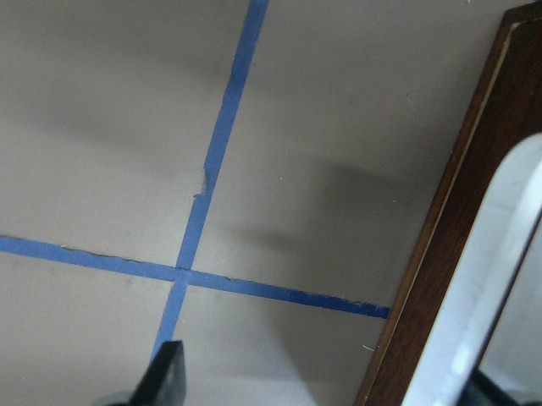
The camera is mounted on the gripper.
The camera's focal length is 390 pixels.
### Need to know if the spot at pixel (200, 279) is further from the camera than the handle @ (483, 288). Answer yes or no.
yes

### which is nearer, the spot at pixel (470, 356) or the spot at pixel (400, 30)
the spot at pixel (470, 356)

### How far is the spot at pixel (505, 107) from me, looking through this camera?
around 24.4 cm

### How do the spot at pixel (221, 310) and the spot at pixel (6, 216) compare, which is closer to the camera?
the spot at pixel (6, 216)

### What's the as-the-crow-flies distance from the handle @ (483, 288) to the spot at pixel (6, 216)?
around 25.5 cm

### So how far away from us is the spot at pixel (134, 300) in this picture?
around 24.7 cm

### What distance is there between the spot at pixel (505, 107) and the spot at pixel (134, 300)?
around 26.3 cm

